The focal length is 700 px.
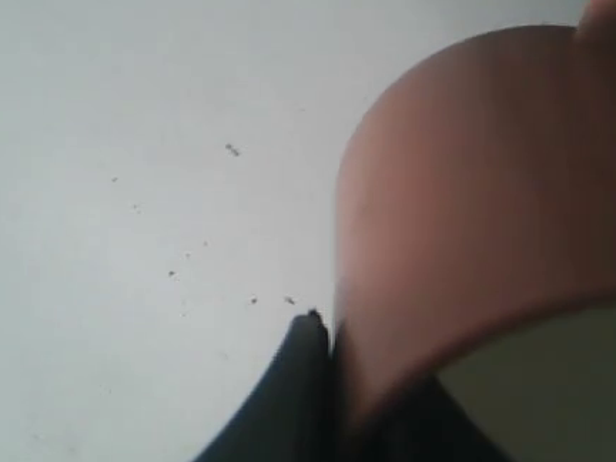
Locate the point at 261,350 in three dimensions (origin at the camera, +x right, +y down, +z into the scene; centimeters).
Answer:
(-2.1, 5.5, 33.4)

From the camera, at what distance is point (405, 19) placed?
0.300m

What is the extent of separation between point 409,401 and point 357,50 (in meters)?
0.240

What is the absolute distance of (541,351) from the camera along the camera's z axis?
12.9cm

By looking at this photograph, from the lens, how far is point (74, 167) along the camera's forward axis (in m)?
0.326

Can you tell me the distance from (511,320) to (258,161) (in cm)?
24.8

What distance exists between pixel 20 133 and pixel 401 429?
28.9 cm

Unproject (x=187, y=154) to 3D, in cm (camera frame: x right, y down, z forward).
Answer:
(-5.5, -3.5, 32.0)

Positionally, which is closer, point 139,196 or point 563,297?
point 563,297

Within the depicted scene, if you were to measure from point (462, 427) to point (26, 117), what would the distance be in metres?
0.291

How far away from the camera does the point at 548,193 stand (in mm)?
87

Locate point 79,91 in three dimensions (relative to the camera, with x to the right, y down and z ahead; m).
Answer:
(-0.103, -0.063, 0.320)

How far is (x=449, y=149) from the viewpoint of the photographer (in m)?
0.103

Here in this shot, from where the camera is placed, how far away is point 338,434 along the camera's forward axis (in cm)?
9.3

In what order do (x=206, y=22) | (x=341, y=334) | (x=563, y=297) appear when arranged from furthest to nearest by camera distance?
(x=206, y=22) > (x=341, y=334) > (x=563, y=297)

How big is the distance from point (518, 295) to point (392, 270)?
0.022m

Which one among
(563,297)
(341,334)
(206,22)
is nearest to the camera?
(563,297)

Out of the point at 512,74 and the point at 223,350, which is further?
the point at 223,350

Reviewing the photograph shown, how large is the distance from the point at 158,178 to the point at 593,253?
266mm

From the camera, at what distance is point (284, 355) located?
0.101 metres

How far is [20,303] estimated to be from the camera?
0.339 metres

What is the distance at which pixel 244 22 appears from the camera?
12.11 inches
